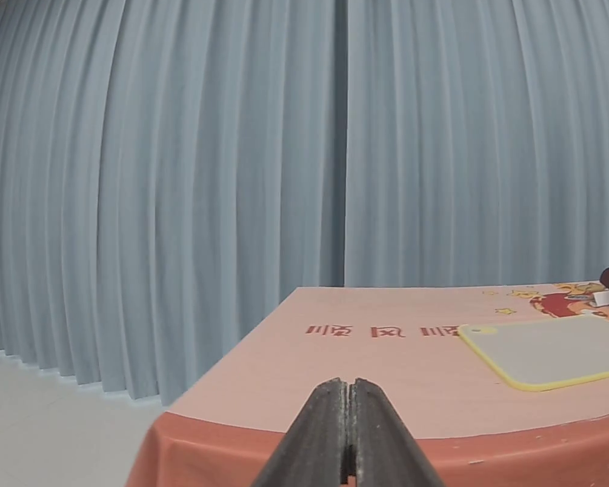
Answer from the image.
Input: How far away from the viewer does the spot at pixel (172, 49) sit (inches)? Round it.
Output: Around 53 inches
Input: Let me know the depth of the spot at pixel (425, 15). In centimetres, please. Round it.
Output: Around 114 centimetres
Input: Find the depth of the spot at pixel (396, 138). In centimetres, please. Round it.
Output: Around 118 centimetres
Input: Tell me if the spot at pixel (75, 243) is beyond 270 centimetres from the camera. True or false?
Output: False
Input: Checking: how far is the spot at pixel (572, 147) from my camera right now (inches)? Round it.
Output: Around 41 inches
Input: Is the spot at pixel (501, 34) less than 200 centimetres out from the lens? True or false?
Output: True
